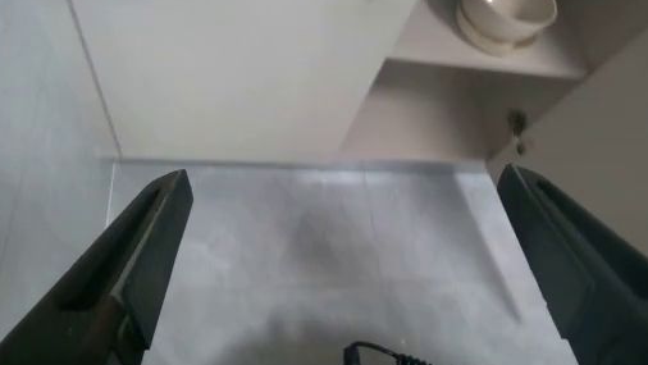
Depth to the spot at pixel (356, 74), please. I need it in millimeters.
636 mm or so.
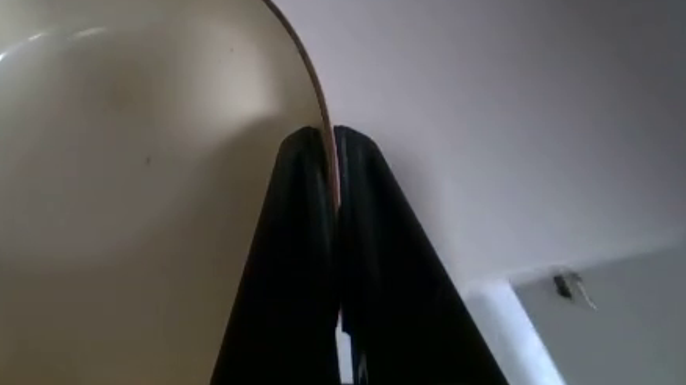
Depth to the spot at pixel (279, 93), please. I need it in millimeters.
140 mm or so.
